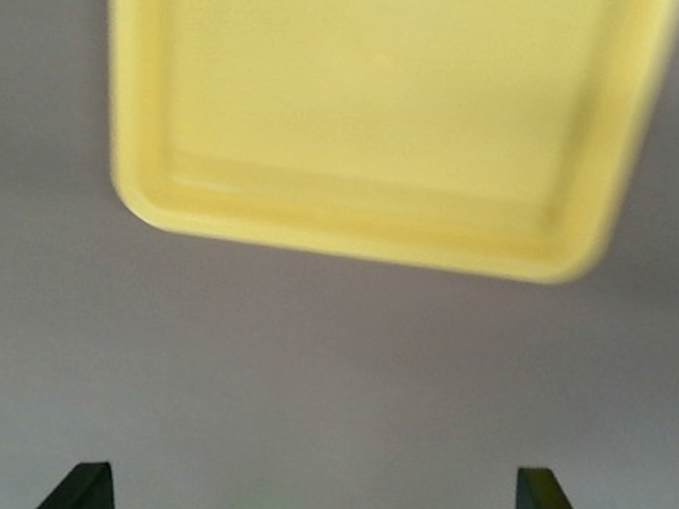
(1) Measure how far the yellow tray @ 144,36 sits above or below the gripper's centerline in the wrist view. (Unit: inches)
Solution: up: 6.0 in
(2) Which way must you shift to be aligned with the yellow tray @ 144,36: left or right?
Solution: left
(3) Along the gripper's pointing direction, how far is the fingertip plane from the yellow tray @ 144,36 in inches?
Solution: 10.9 in
